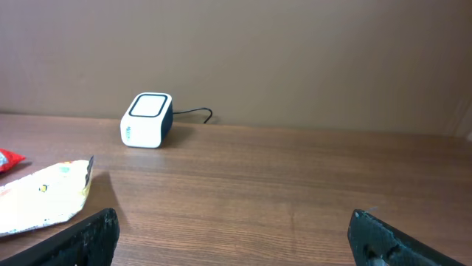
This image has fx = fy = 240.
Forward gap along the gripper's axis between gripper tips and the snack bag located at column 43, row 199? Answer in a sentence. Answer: Measured along the approach axis, the fingertips are short of the snack bag located at column 43, row 199 by 17.2 centimetres.
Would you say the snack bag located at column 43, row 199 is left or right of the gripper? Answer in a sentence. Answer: To center on the snack bag located at column 43, row 199, the arm must translate left.
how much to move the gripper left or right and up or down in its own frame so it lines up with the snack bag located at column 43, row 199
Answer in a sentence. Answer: The alignment correction needed for the snack bag located at column 43, row 199 in the gripper's own frame is 25.0 centimetres to the left and 13.7 centimetres down.
